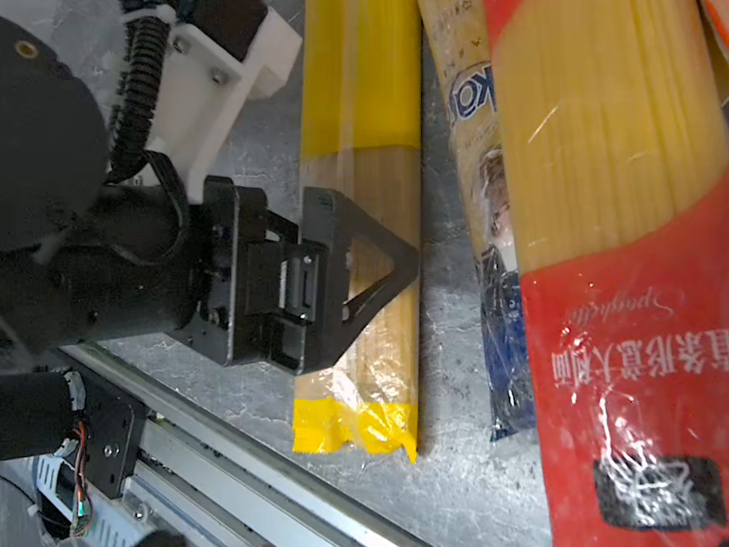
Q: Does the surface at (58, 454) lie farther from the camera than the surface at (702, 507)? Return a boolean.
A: true
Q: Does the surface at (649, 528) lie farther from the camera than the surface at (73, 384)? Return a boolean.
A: false
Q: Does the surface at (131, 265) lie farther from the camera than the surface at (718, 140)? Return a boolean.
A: true
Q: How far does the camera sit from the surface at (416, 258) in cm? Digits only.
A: 26.8
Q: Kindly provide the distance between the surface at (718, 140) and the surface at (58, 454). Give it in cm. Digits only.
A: 52.7
